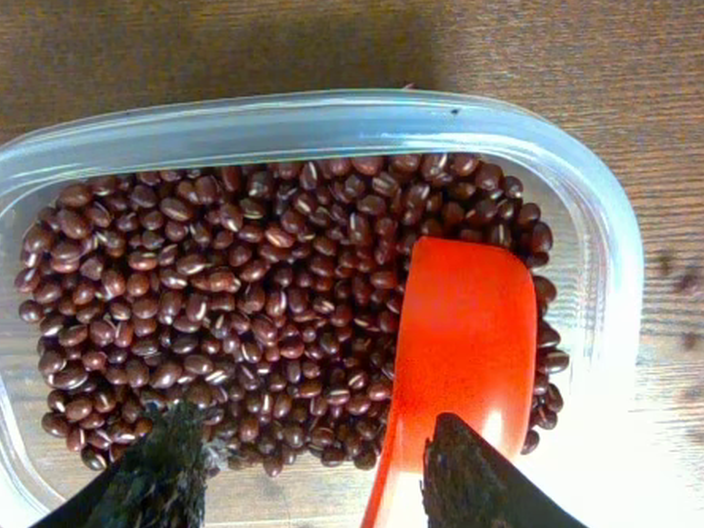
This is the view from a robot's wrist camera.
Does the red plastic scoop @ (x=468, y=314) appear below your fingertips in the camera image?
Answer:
no
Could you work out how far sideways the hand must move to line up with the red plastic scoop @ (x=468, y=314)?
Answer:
0.032 metres to the right
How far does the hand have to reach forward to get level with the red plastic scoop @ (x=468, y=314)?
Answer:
about 0.025 metres
